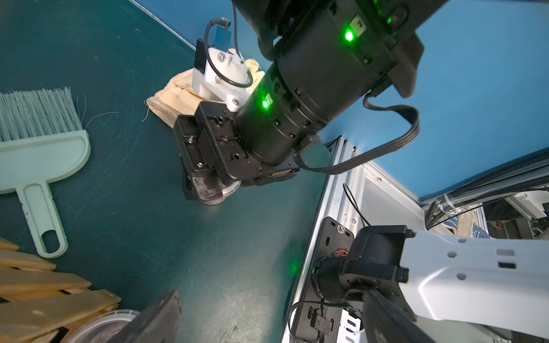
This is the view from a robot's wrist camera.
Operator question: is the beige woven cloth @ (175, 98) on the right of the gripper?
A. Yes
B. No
B.
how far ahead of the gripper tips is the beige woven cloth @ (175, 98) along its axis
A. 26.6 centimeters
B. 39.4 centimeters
A.
